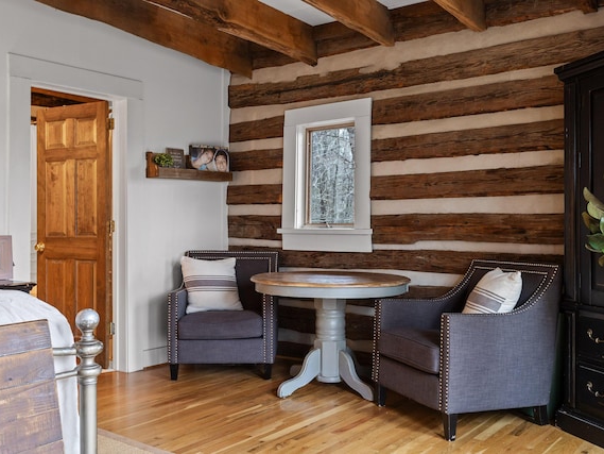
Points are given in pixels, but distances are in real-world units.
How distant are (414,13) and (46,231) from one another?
3.42m

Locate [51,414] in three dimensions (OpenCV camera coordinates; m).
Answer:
(-0.53, 0.40, 1.36)

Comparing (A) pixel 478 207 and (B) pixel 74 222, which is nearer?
(A) pixel 478 207

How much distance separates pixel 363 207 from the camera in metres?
4.85

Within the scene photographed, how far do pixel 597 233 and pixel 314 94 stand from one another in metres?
2.66

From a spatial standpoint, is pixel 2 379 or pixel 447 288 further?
pixel 447 288

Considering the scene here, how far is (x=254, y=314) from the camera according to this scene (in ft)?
15.2

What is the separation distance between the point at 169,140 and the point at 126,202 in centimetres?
67

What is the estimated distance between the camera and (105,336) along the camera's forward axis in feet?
16.3

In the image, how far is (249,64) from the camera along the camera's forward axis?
5569 millimetres

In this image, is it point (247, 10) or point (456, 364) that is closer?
point (456, 364)

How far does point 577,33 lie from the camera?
3.82m

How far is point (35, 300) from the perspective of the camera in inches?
104

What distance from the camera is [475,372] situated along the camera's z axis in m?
3.45

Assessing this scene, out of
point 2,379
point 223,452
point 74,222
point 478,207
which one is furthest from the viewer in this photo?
point 74,222

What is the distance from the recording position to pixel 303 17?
16.1 feet

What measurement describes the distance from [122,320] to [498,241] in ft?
9.32

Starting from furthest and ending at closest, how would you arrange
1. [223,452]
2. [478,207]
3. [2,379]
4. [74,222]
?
[74,222], [478,207], [223,452], [2,379]

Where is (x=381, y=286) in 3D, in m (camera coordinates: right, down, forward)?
(0.49, 0.36, 3.92)

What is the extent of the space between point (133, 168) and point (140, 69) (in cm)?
78

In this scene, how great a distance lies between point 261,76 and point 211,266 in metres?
1.76

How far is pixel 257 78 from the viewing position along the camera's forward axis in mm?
5565

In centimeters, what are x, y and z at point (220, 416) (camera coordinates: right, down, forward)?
(-48, 112, 377)
